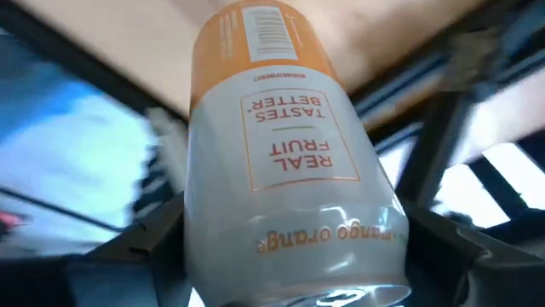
Prompt: Is it the spot at pixel (341, 145) or the spot at pixel (174, 14) that's farther from the camera?
Response: The spot at pixel (174, 14)

Prompt: The spot at pixel (209, 259) closer than 10 cm to the lens?
Response: Yes

Prompt: Work out how far the spot at pixel (272, 41) is from the camera's viewpoint. A rough figure will do.
Response: 10 cm

Prompt: How far does the camera sit from the spot at pixel (278, 119)? A rough figure will do.
Response: 8 cm

Prompt: How far from the camera would you say the spot at pixel (367, 177) is? A rough figure will do.
Response: 7 cm

Prompt: In this photo, does the spot at pixel (278, 175) lie less than 20 cm from the point the shot was taken from?
Response: Yes

Prompt: how far between the spot at pixel (209, 259) and the spot at pixel (174, 14)
A rough figure will do.
Response: 18 cm

